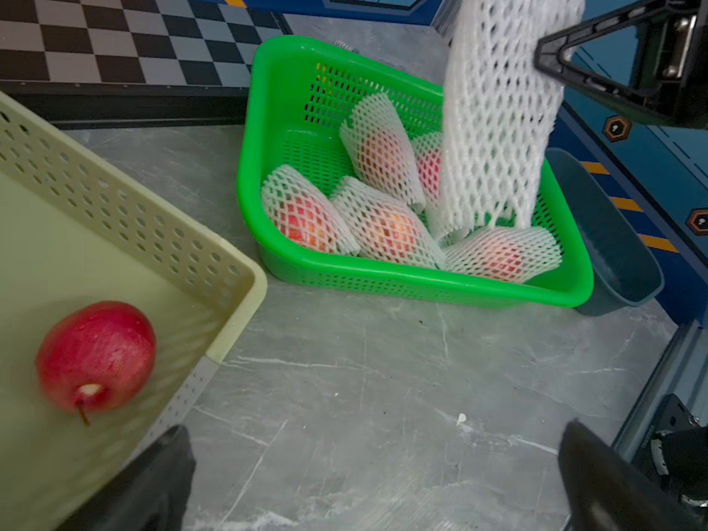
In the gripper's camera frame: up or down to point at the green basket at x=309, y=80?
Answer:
Up
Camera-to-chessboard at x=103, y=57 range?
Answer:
13.9 inches
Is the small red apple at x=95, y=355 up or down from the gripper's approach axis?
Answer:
Down
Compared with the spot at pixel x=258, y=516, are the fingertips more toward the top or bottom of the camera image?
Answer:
Top
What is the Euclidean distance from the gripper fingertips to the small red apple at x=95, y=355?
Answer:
7.9 inches
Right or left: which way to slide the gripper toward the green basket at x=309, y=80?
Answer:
Left
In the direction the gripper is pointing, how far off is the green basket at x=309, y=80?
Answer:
15.3 inches
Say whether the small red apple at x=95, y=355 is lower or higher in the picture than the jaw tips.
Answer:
Higher
